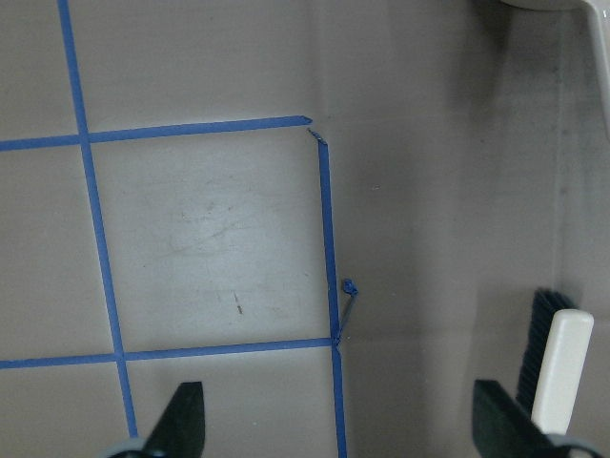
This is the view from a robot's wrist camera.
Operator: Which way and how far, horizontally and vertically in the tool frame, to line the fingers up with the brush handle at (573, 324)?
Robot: 242 mm to the right, then 63 mm down
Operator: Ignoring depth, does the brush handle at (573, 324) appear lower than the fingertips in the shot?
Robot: no
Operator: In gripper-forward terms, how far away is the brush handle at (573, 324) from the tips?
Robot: 262 mm
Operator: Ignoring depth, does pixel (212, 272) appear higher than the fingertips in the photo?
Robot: yes
